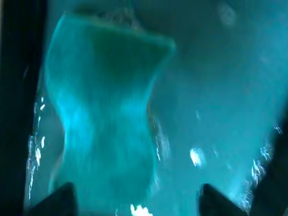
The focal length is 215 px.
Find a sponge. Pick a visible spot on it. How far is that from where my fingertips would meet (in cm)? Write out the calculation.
Where the fingertips would meet: pixel (135, 195), depth ≈ 9.5 cm
Sponge: pixel (106, 119), depth ≈ 12.8 cm
Ahead = object depth - fingertip depth = 12.8 - 9.5 = 3.3 cm
Right of the fingertips ≈ -1.8 cm
Down from the fingertips ≈ -3.4 cm
Distance = √(ahead² + right² + down²) = √(3.3² + (-1.8)² + (-3.4)²) = 5.1 cm
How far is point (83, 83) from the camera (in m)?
0.12
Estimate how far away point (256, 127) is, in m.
0.16
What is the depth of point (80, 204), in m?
0.14
